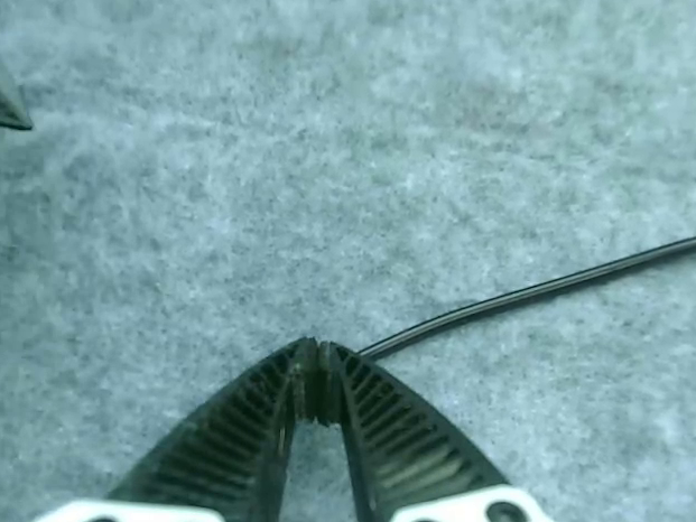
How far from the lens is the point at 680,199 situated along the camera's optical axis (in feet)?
0.431

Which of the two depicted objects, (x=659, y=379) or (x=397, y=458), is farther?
(x=659, y=379)

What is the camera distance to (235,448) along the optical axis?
0.089 metres

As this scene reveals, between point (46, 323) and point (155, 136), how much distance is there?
55mm

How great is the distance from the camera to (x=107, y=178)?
134 millimetres

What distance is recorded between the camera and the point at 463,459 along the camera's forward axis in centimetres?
8.6

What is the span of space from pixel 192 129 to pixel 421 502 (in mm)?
106

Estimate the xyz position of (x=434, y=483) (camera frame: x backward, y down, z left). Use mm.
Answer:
(-82, 36, -14)

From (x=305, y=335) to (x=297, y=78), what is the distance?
0.068 metres

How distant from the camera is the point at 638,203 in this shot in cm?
13.1

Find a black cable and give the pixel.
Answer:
(528, 291)

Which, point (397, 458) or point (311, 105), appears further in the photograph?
point (311, 105)

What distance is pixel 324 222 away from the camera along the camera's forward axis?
133 millimetres

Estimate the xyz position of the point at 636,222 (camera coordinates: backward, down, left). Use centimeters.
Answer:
(-13.1, -1.0, -7.6)

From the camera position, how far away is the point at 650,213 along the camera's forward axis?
131mm

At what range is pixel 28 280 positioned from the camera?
13.1 cm
